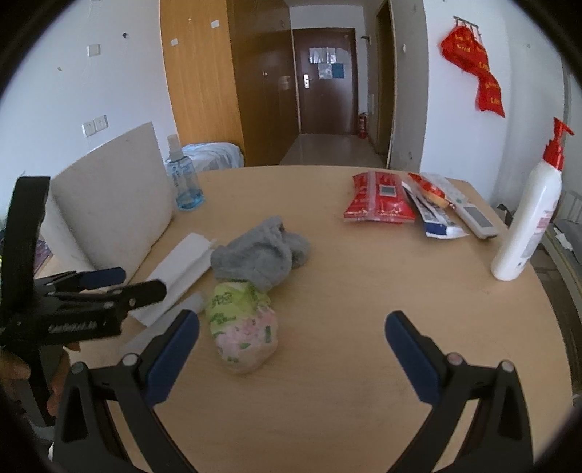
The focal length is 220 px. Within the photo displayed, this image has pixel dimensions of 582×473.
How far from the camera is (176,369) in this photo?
0.243 feet

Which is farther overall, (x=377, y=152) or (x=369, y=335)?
(x=377, y=152)

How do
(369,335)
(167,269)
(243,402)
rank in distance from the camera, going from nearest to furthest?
1. (243,402)
2. (369,335)
3. (167,269)

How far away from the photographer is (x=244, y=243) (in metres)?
0.20

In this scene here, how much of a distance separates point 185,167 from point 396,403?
0.38 metres

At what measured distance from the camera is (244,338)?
14.0 cm

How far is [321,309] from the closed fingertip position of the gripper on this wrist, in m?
0.06

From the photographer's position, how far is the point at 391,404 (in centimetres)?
11.5

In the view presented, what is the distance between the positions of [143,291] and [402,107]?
2.08 metres

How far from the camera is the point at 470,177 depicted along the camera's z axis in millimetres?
1181

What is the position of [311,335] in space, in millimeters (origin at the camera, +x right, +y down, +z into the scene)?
(16, 69, 167)

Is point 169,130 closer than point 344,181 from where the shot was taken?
No

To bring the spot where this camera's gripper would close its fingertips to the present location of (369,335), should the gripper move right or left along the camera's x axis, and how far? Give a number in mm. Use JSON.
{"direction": "right", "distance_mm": 60}

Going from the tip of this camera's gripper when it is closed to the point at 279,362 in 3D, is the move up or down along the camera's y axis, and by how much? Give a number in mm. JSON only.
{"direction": "down", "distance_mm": 50}

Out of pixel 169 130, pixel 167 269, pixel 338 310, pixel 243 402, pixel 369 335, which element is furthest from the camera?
pixel 169 130

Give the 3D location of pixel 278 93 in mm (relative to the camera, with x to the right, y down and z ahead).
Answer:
(-160, -1786, 2141)

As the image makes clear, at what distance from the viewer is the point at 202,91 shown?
1.24m

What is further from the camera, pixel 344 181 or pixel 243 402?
pixel 344 181

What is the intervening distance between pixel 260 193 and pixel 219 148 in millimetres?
1303

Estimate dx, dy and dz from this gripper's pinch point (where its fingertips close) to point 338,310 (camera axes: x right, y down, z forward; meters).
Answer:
(0.038, 0.017, 0.052)

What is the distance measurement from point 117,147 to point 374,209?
31.9cm

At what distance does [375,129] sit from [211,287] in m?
3.17

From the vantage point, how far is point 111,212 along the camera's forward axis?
0.19m

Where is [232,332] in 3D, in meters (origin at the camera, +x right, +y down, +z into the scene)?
(-0.042, 0.060, 0.145)

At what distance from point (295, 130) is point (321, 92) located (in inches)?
34.33

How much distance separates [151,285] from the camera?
14.6 centimetres

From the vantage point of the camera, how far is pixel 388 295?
0.19 metres
